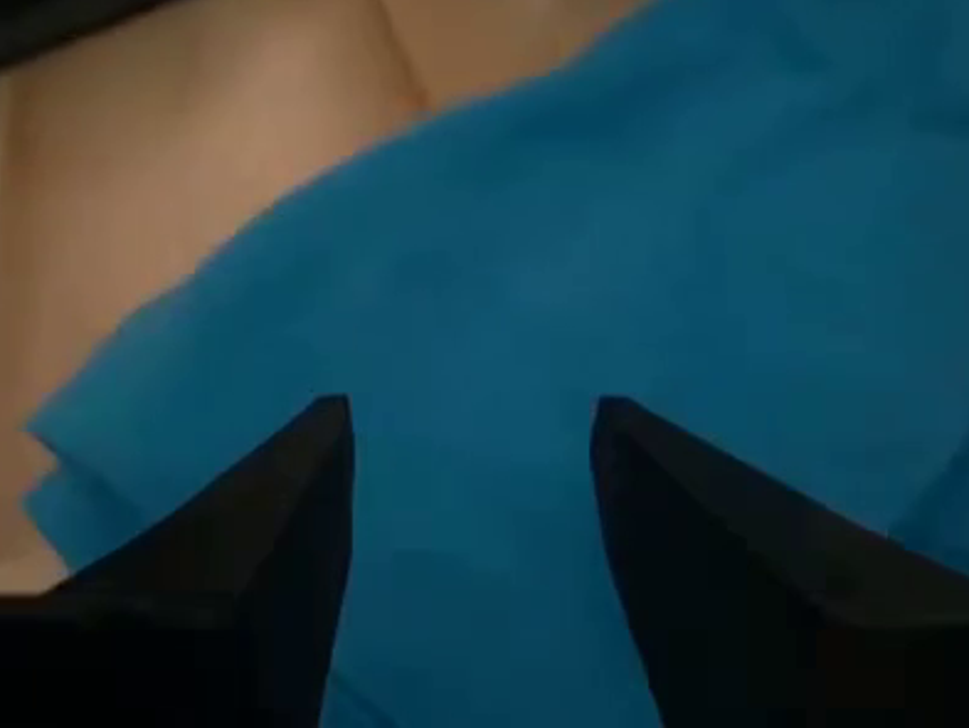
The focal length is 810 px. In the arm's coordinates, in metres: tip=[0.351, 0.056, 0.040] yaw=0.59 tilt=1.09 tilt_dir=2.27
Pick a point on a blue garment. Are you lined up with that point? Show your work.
Blue garment: pixel (805, 225)
Spot straight below the gripper: (512, 561)
Gap right in the image ≈ 0.071 m
Gap up in the image ≈ 0.069 m
Image right, in the arm's axes = (cos(yaw), sin(yaw)) = (cos(0.59), sin(0.59)) = (0.831, 0.556)
Image up, in the arm's axes = (-sin(yaw), cos(yaw)) = (-0.556, 0.831)
Move = gap right × image right + gap up × image up = 0.071 × (0.831, 0.556) + 0.069 × (-0.556, 0.831) = (0.021, 0.097) m
Target = tip + move = (0.351, 0.056) + (0.021, 0.097) = (0.372, 0.153) m
Distance to move = √(0.021² + 0.097²) = 0.099 m
Lined up (within 0.02 m)? 0.099 ≥ 0.02, so no
